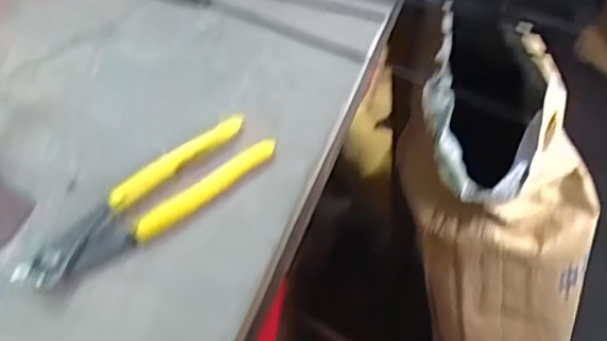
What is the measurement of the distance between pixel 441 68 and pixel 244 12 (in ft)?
0.65

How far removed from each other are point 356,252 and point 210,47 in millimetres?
652

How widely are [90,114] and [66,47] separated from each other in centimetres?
11.5

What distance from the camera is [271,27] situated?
0.52 meters

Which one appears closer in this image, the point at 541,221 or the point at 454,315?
the point at 541,221

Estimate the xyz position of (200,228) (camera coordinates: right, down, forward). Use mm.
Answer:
(-65, 36, 379)

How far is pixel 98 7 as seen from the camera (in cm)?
59.5

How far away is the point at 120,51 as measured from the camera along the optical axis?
21.29 inches

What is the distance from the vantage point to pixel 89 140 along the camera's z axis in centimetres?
46.4

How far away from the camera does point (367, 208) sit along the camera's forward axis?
105.3cm

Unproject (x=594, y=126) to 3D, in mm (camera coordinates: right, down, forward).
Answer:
(682, -103, 1411)

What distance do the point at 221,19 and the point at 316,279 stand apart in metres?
0.67

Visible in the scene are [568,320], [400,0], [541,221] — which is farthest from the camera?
[568,320]

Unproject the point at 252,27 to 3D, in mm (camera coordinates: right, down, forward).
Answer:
(-45, -125, 526)

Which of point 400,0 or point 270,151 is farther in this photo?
point 400,0

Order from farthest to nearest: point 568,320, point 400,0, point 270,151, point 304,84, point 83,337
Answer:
1. point 568,320
2. point 400,0
3. point 304,84
4. point 270,151
5. point 83,337

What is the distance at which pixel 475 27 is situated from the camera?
54.9 cm

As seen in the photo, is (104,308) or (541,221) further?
(541,221)

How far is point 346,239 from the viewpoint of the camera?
109.0cm

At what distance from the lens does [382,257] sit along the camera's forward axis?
1109 millimetres

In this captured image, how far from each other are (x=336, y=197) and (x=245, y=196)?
0.66 metres

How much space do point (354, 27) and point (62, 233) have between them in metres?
0.30

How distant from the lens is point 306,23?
543 mm
